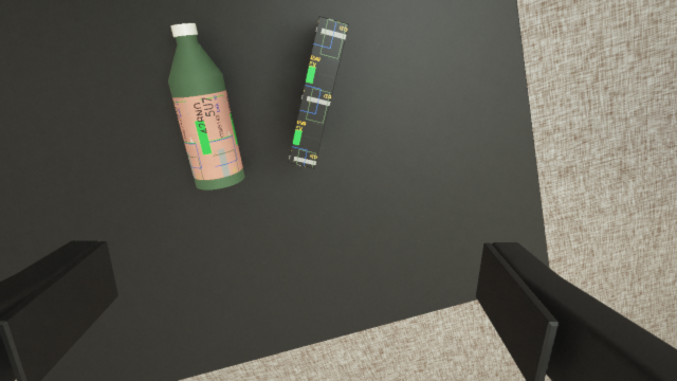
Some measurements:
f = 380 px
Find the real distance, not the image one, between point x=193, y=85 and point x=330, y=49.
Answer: about 19 cm
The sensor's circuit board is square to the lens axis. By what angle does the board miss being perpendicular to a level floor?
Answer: about 69 degrees
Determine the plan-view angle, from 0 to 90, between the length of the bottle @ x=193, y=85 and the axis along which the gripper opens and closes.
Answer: about 83 degrees
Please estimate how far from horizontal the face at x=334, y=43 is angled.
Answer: about 0 degrees
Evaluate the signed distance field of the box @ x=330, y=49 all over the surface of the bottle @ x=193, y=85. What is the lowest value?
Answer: about 8 cm
